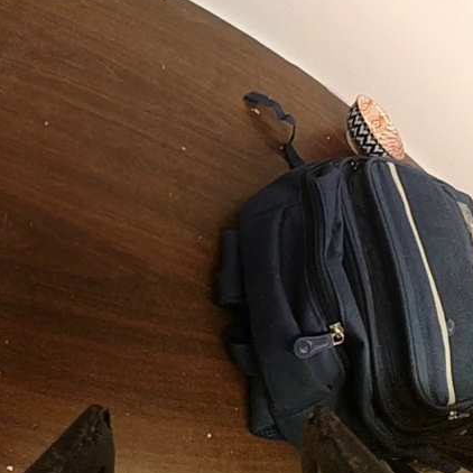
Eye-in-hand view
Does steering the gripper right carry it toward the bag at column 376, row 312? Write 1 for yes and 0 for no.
1
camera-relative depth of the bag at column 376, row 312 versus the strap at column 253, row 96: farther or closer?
closer
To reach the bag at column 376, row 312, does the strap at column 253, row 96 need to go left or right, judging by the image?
right
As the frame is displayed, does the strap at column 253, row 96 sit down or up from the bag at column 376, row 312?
up
